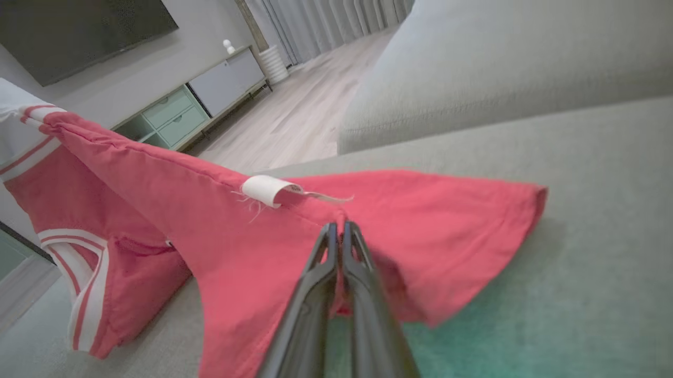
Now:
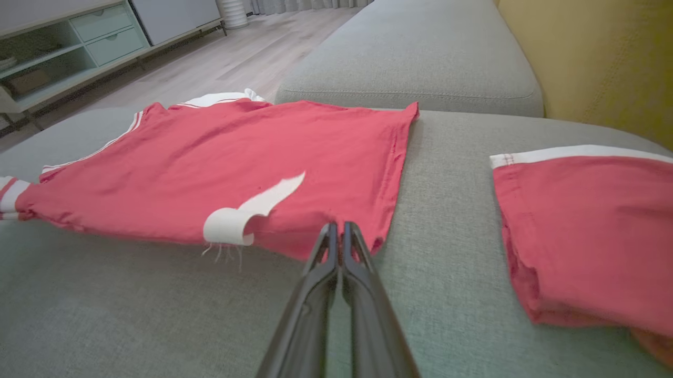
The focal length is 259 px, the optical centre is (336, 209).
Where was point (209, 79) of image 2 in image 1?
[264, 134]
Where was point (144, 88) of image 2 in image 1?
[211, 157]
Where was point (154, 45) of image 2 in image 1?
[213, 116]
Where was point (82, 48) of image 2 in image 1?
[155, 134]
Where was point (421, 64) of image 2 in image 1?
[532, 46]
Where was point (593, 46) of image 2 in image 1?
out of view
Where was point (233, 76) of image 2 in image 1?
[285, 126]
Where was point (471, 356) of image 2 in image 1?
out of view
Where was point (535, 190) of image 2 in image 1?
out of view
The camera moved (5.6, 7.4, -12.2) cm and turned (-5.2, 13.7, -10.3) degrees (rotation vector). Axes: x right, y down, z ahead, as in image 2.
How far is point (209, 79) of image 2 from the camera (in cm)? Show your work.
In image 1: (264, 134)
Lens distortion: small
Without the rotation = (264, 134) rotated by (5.2, -13.7, 10.3) degrees = (207, 79)
Disparity in x = 207 - 209 = -2 px, too small to triangulate
Depth ≈ 169.2 cm
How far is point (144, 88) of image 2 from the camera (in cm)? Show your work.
In image 1: (211, 157)
Lens distortion: small
Without the rotation = (211, 157) rotated by (5.2, -13.7, 10.3) degrees = (135, 89)
Disparity in x = 135 - 144 = -9 px, too small to triangulate
Depth ≈ 173.0 cm
